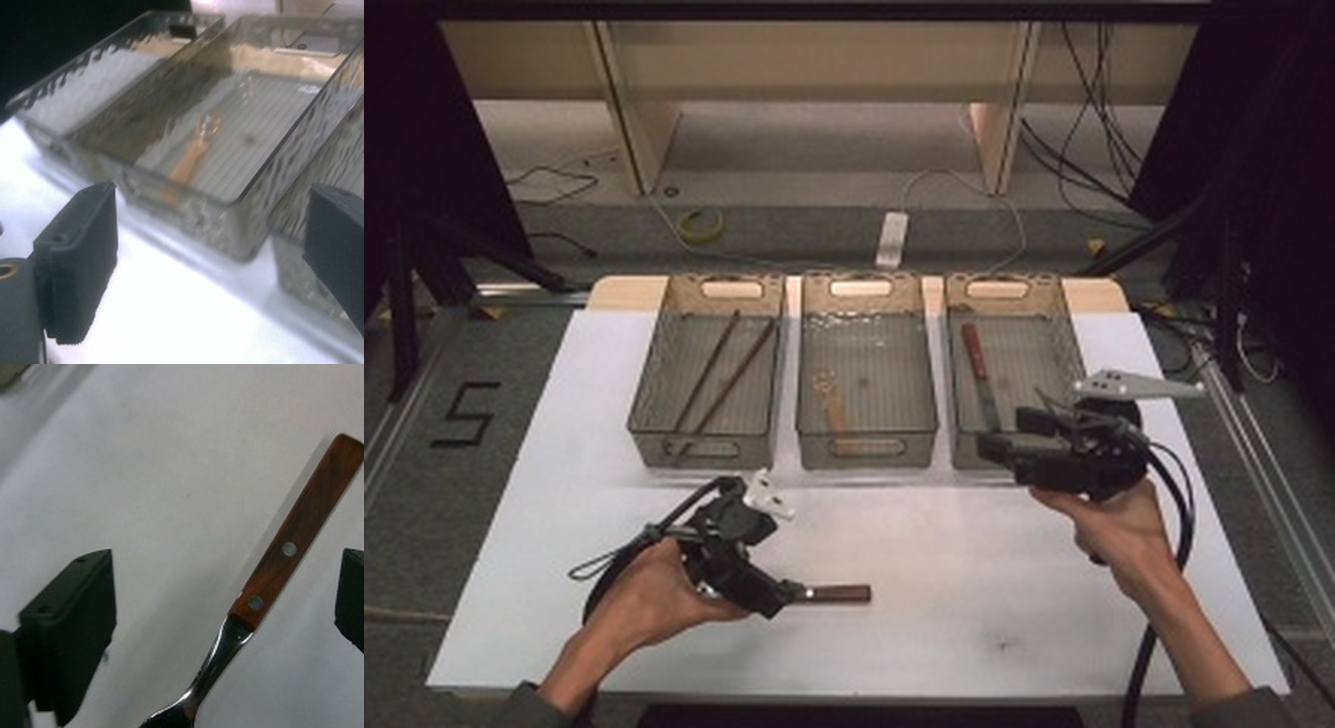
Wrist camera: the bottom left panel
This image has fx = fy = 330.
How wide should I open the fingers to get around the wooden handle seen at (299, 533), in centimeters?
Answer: 1.4cm
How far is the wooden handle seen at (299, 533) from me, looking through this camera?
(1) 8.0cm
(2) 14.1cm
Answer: 2
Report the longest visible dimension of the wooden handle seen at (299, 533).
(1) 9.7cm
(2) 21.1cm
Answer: 1
